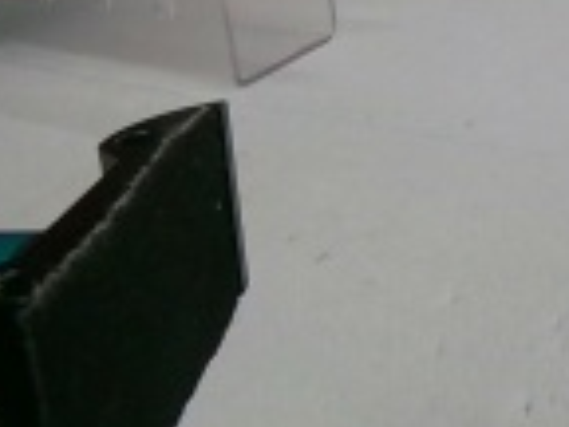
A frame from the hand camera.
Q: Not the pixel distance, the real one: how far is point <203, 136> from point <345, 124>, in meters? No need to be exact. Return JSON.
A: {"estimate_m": 0.22}
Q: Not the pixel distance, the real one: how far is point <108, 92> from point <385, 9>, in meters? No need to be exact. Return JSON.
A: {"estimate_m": 0.14}
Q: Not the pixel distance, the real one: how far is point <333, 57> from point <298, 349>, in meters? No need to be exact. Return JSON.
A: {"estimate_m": 0.19}
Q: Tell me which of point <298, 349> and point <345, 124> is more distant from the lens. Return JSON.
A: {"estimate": "point <345, 124>"}
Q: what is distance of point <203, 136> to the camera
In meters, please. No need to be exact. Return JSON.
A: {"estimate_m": 0.10}
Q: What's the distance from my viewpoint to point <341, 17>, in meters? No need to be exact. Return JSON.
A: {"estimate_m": 0.42}
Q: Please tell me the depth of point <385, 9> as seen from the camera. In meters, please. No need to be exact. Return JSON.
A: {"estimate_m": 0.43}
